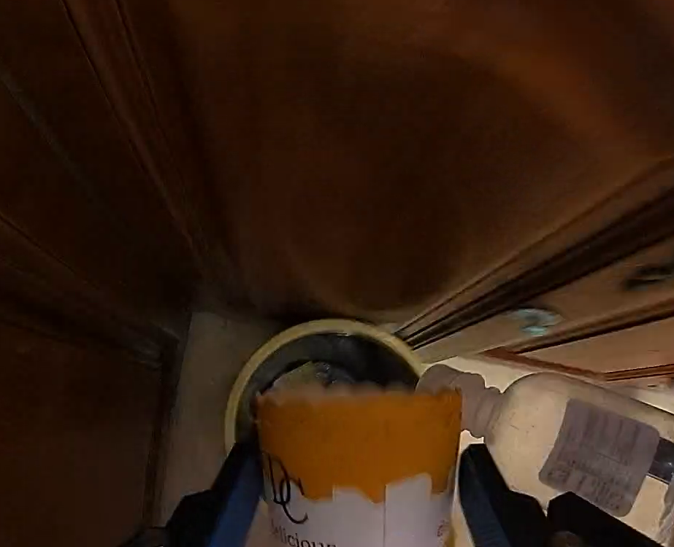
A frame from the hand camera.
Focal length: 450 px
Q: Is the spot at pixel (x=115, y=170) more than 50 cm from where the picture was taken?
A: No.
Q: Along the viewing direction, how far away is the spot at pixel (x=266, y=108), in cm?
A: 17.0 cm.
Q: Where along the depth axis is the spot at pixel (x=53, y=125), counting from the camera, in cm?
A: 18.8 cm.
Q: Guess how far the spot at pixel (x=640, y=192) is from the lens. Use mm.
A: 150 mm.
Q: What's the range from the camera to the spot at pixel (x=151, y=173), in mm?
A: 245 mm.
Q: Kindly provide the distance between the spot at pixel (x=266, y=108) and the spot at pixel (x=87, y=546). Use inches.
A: 15.0 in.
